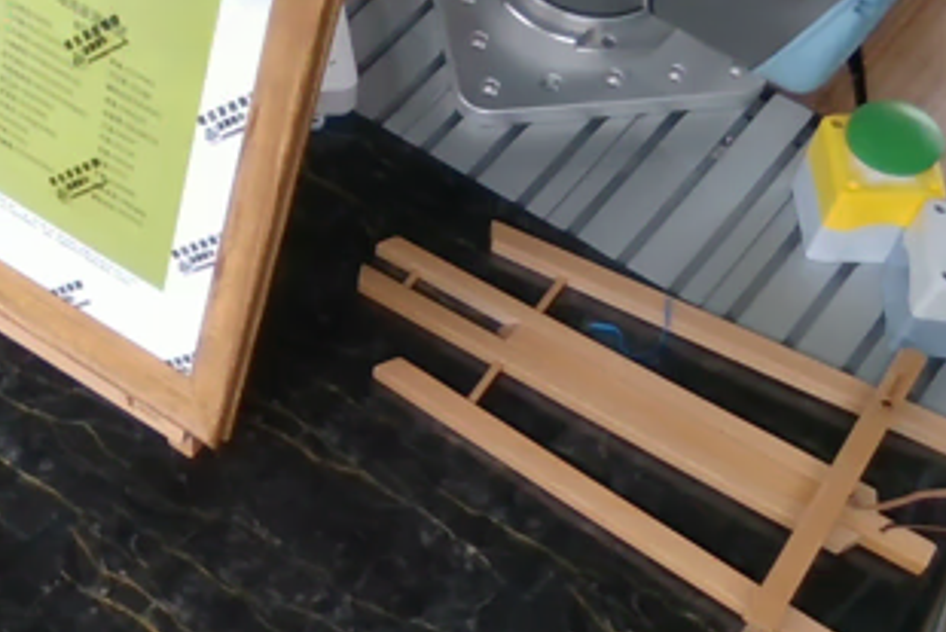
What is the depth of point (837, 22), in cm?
86.3
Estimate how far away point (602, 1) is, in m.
0.978
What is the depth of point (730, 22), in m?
0.904
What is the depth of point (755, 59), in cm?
91.4
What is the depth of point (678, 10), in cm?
92.6
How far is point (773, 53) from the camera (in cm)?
89.8
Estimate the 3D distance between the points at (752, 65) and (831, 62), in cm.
5.7
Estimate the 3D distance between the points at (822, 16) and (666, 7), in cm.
10.6
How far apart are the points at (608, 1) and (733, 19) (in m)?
0.105
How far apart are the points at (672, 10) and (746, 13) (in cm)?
5.4
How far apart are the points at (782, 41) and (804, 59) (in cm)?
1.8
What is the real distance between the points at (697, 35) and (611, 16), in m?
0.075
